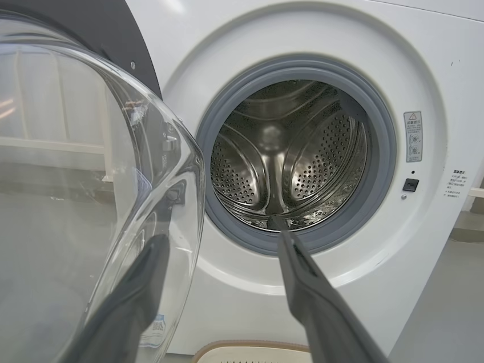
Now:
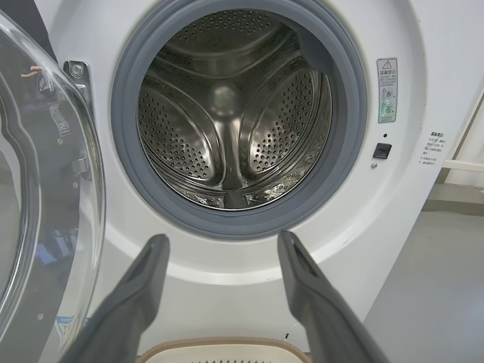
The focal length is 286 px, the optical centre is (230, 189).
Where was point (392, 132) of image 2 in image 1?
[419, 169]
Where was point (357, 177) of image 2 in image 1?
[388, 207]
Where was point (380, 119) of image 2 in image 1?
[408, 159]
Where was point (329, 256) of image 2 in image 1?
[362, 276]
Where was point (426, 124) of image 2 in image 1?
[448, 163]
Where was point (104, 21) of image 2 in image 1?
[194, 89]
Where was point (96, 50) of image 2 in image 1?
[188, 111]
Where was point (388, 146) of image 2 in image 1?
[416, 181]
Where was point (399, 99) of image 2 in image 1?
[424, 143]
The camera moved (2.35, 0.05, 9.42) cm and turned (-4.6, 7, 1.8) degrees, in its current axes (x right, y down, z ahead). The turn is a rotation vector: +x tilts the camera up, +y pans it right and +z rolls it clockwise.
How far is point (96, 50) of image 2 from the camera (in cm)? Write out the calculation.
Match in image 1: (188, 111)
Lens distortion: small
With the camera's turn undone = (188, 111) rotated by (4.6, -7, -1.8) degrees = (147, 85)
Shift in x = 147 - 96 = 51 px
Pixels from centre = 147 - 230 = -83 px
Depth = (focal length · move right - pixels from centre · move ahead) / shift = (286 · 2.35 - (-83) · 9.42) / 51 = (672.1 - (-781.86)) / 51 = 1453.96 / 51 = 28.5 cm
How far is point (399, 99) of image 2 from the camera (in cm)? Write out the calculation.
Match in image 1: (424, 143)
Lens distortion: small
With the camera's turn undone = (424, 143) rotated by (4.6, -7, -1.8) degrees = (378, 118)
Shift in x = 378 - 399 = -21 px
Pixels from centre = 378 - 230 = 148 px
Depth = (focal length · move right - pixels from centre · move ahead) / shift = (286 · 2.35 - 148 · 9.42) / (-21) = (672.1 - 1394.16) / (-21) = -722.06 / (-21) = 34.4 cm
